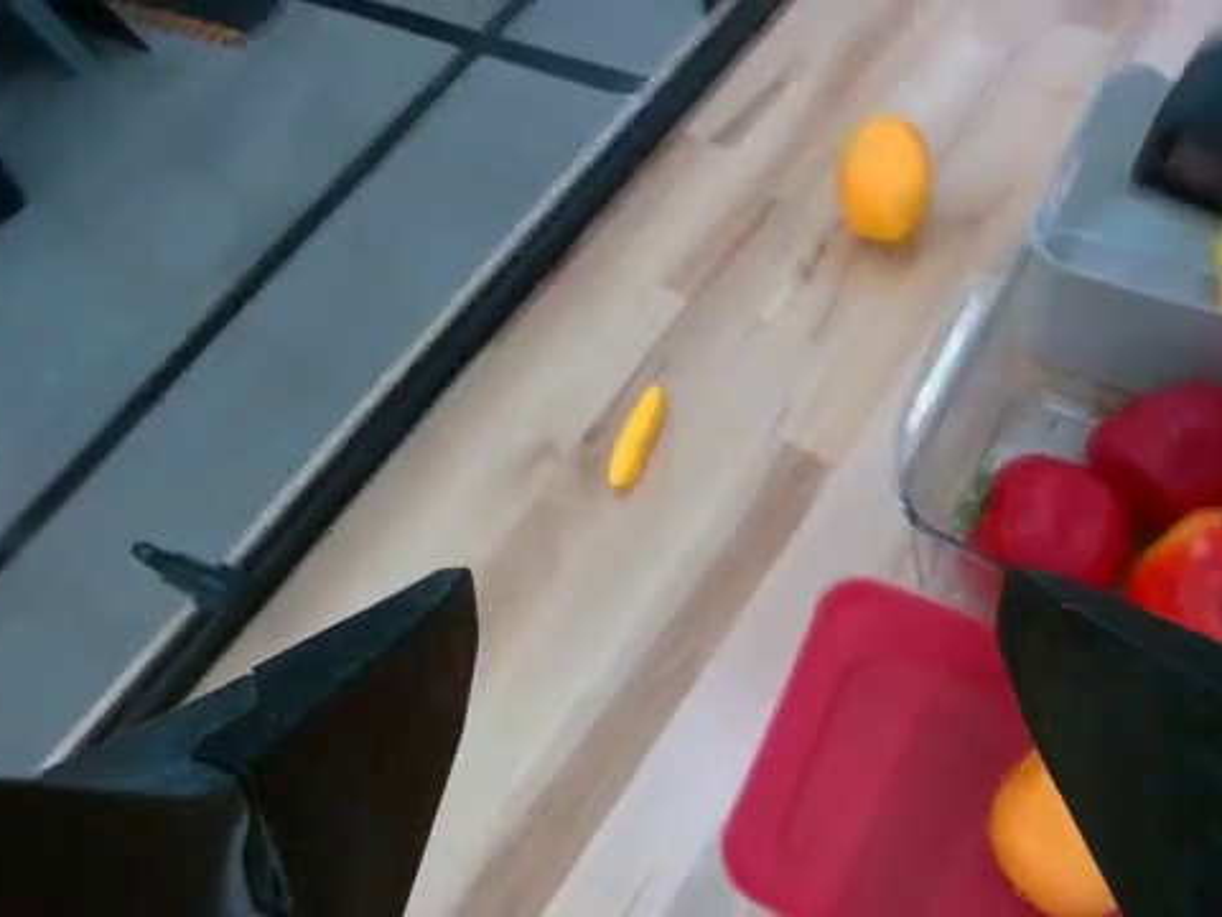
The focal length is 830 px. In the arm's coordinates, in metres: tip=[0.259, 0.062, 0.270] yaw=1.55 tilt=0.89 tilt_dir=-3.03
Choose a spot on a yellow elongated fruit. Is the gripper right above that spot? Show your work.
Yellow elongated fruit: pixel (640, 431)
Going straight down, the gripper lands at: (795, 843)
Offset right in the picture ≈ -0.067 m
Offset up in the picture ≈ 0.206 m
Picture right, in the arm's axes = (cos(yaw), sin(yaw)) = (cos(1.55), sin(1.55)) = (0.021, 1.000)
Picture up, in the arm's axes = (-sin(yaw), cos(yaw)) = (-1.000, 0.021)
Move = offset right · picture right + offset up · picture up = -0.067 · (0.021, 1.000) + 0.206 · (-1.000, 0.021) = (-0.207, -0.063) m
Target = tip + move = (0.259, 0.062) + (-0.207, -0.063) = (0.052, -0.001) m
Distance to move = √((-0.207)² + (-0.063)²) = 0.216 m
Lined up (within 0.02 m)? 0.216 ≥ 0.02, so no
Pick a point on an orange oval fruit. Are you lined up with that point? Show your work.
Orange oval fruit: pixel (884, 177)
Going straight down, the gripper lands at: (795, 843)
Offset right in the picture ≈ 0.076 m
Offset up in the picture ≈ 0.327 m
Picture right, in the arm's axes = (cos(yaw), sin(yaw)) = (cos(1.55), sin(1.55)) = (0.021, 1.000)
Picture up, in the arm's axes = (-sin(yaw), cos(yaw)) = (-1.000, 0.021)
Move = offset right · picture right + offset up · picture up = 0.076 · (0.021, 1.000) + 0.327 · (-1.000, 0.021) = (-0.325, 0.083) m
Target = tip + move = (0.259, 0.062) + (-0.325, 0.083) = (-0.066, 0.145) m
Distance to move = √((-0.325)² + 0.083²) = 0.335 m
Lined up (within 0.02 m)? 0.335 ≥ 0.02, so no
